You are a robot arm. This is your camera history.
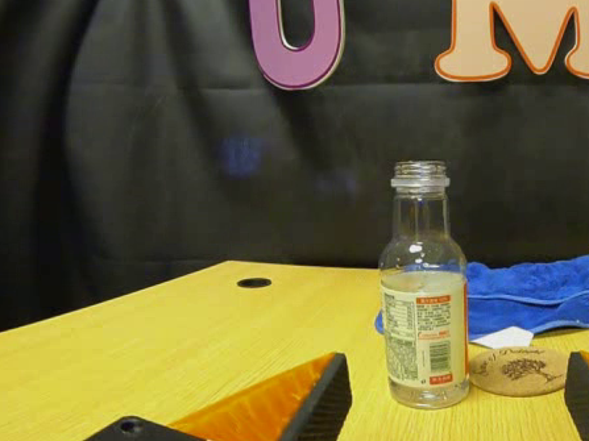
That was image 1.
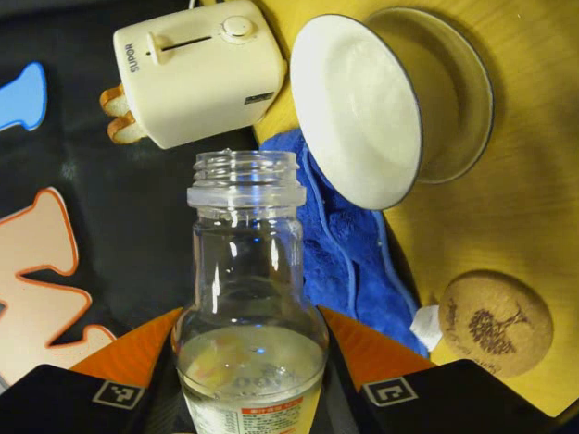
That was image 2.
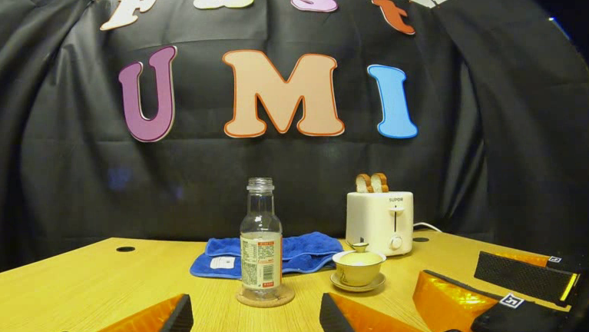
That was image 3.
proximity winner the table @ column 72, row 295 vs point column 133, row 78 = The table @ column 72, row 295.
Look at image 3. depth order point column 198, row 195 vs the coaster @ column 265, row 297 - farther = Point column 198, row 195.
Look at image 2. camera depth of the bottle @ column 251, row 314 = 90 mm.
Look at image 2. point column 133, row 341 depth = 95 mm.
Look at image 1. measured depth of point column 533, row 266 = 491 mm.
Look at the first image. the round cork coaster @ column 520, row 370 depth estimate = 292 mm.
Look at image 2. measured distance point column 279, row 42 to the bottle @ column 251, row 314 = 284 mm.
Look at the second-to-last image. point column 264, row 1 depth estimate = 230 mm.
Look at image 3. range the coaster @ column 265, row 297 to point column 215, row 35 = 806 mm.
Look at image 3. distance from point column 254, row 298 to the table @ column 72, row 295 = 310 mm.
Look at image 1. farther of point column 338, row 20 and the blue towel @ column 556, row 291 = Point column 338, row 20.
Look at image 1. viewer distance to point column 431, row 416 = 263 mm.
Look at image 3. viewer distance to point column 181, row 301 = 113 mm.
